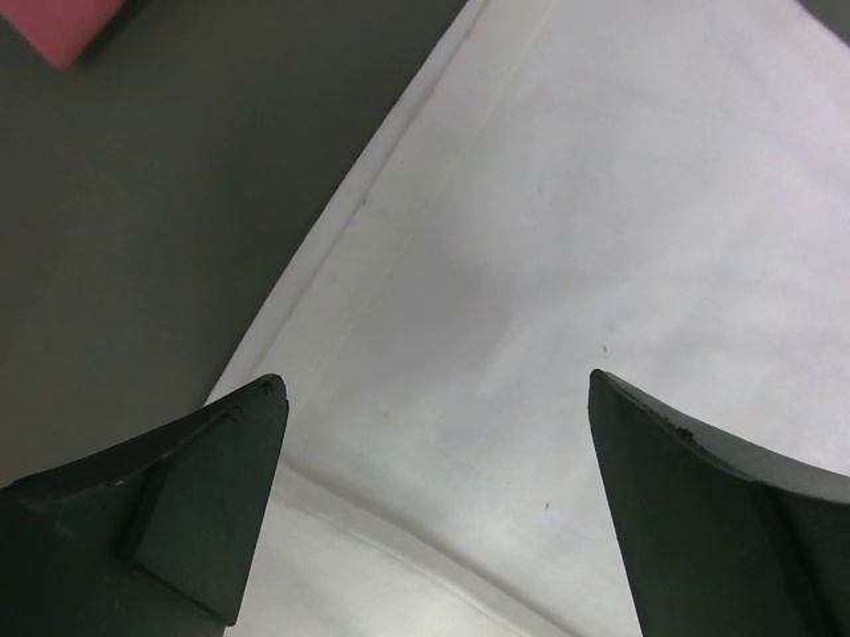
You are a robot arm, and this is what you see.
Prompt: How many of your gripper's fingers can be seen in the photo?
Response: Two of my gripper's fingers can be seen.

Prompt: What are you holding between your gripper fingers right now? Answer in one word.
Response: Nothing

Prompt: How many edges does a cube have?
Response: A cube has twelve edges.

Prompt: Looking down the gripper's axis, how far ahead of the tips is the cream-white t-shirt at (598, 239)?
Response: Estimated 0.067 m.

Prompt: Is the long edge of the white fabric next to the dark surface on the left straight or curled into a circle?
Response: That edge of the white fabric is roughly straight.

Prompt: Work out how far left or right the cream-white t-shirt at (598, 239) is from the claw.
Response: Looks like 0.061 m to the right.

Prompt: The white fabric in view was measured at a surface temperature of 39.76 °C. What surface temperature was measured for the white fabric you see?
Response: The white fabric's surface temperature was measured at 39.76 °C.

Prompt: what's the side-to-side gap from the fingers to the spot at (67, 27)
Response: My estimate is 0.101 m to the left.

Prompt: please estimate depth for the spot at (67, 27)
Response: Somewhere near 0.140 m.

